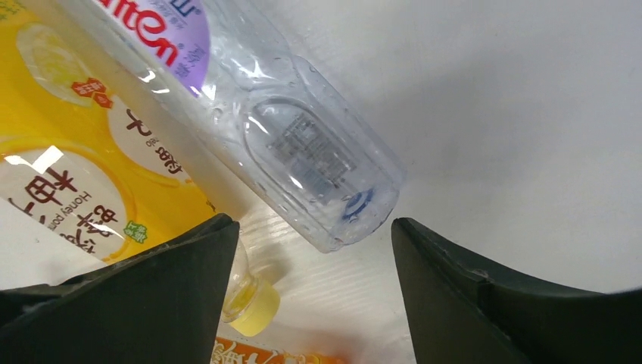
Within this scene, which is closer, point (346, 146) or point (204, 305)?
point (204, 305)

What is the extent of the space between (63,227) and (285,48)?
12.4 centimetres

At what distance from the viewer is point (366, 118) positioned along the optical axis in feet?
0.547

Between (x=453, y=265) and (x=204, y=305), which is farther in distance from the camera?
(x=204, y=305)

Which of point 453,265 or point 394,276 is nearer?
point 453,265

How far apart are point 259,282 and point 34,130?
12.1 cm

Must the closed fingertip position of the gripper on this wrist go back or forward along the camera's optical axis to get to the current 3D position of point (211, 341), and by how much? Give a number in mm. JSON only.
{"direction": "back", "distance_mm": 33}

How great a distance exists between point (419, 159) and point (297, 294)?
11.2 centimetres

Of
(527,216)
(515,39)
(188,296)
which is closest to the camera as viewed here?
(188,296)

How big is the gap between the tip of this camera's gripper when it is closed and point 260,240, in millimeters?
60

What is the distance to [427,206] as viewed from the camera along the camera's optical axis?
18.0 centimetres

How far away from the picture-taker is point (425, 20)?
0.150 meters

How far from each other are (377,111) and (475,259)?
9.5 centimetres

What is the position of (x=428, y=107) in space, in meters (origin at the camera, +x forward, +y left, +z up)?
(0.162, -0.055, 0.037)

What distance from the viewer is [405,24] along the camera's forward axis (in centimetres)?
15.1

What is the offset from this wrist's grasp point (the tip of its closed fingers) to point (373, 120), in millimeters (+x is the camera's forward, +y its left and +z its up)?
(18, -31, 49)

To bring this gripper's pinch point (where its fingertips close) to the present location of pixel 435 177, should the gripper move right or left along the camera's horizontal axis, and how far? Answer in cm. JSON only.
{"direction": "right", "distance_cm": 6.5}

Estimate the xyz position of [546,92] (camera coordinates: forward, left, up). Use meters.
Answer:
(0.155, -0.110, 0.043)

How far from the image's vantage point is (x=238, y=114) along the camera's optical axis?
128mm

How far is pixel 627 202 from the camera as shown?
17.0 cm

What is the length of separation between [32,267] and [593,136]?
0.346 meters

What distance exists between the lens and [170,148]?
18.1 cm

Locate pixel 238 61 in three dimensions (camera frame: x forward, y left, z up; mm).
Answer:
(126, 31, 46)

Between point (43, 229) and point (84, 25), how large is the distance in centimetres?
13.3

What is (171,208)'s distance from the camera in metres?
0.147

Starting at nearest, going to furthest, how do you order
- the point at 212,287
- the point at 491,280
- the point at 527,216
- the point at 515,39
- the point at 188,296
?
the point at 491,280 → the point at 188,296 → the point at 212,287 → the point at 515,39 → the point at 527,216

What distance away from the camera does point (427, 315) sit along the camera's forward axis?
0.336 feet
